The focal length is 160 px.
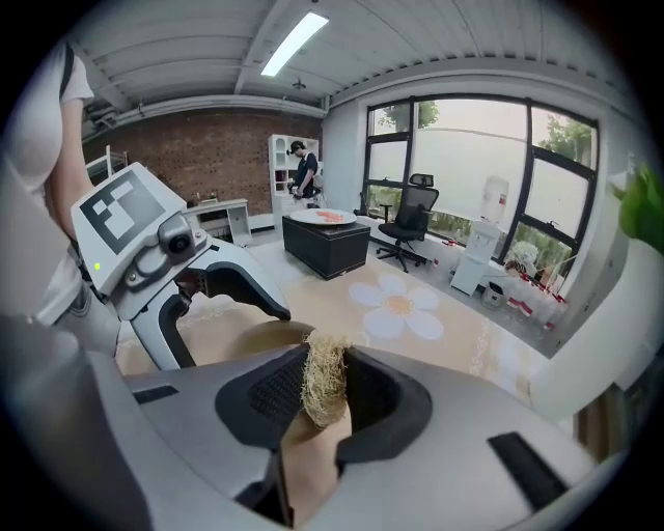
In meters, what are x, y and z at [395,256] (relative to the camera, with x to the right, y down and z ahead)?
(0.998, -0.172, 2.189)

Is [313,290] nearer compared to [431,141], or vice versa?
[313,290]

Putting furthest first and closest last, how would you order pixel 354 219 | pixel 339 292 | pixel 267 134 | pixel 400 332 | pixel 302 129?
1. pixel 302 129
2. pixel 267 134
3. pixel 354 219
4. pixel 339 292
5. pixel 400 332

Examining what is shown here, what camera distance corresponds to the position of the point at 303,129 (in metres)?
2.653

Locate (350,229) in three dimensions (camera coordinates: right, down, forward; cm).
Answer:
(4.4, -7.6, 30.1)

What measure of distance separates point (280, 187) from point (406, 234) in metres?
2.509

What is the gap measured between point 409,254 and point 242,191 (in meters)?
3.167

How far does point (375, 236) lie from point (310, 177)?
1.450m

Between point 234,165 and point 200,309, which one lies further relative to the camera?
point 234,165

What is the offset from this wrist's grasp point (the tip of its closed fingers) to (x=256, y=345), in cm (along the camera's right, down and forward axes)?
(-6.6, 2.7, 3.6)

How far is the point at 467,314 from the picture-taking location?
0.737 feet

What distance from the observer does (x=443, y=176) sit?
1.776 m

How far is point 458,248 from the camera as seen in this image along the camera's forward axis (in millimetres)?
1577

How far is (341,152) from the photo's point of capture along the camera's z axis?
2.728 metres

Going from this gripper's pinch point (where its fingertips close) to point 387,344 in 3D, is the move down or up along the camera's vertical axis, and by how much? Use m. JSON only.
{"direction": "down", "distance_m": 0.049}

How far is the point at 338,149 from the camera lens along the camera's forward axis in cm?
276.4

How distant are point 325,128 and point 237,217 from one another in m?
2.733

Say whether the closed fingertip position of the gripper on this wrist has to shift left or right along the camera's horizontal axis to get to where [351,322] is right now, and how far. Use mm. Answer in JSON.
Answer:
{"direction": "right", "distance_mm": 41}

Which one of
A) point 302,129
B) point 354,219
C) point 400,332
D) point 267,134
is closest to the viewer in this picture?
point 400,332

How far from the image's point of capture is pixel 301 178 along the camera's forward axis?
6.538ft

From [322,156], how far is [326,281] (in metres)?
3.881

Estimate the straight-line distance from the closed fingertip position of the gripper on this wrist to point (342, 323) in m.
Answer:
0.122

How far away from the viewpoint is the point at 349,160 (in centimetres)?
266.5

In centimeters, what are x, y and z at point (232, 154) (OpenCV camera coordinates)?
(-171.8, -207.1, 219.0)

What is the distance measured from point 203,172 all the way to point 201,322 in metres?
3.236

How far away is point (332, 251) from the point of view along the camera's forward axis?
28.3 cm

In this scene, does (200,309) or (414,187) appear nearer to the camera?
(200,309)
